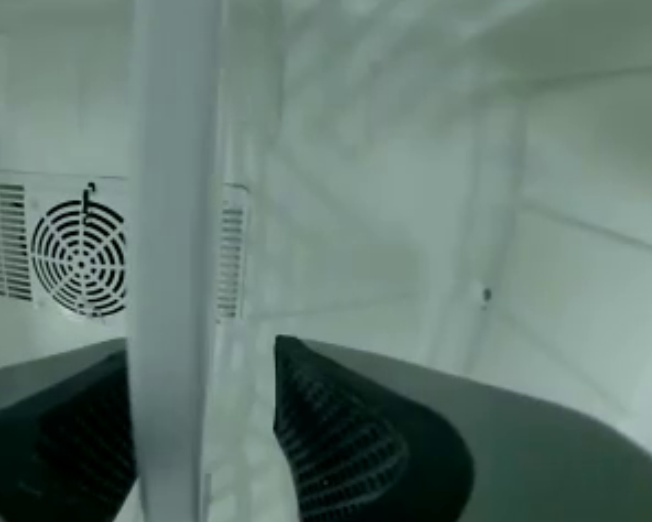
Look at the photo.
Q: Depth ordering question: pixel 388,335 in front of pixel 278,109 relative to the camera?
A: No
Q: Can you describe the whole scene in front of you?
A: I am looking into a pale, empty-looking enclosure that resembles the inside of a fridge or cabinet. A light-coloured upright post crosses the left side of the view, near a round fan grille with slatted vents on both sides. My two dark, ribbed gripper fingers reach in from the bottom, and nothing is clearly held between them.
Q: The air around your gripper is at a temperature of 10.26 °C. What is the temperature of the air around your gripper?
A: The air is at 10.26 °C.
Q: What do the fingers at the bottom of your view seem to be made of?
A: They seem to be made of dark rubber or flexible plastic.
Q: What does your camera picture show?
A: It shows a pale, enclosed interior, possibly a fridge or cabinet, with a round fan vent on the left and dark gripper fingers at the bottom.
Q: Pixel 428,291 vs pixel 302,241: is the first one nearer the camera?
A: No
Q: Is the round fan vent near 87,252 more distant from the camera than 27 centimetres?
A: No
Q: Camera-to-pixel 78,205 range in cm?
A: 17 centimetres
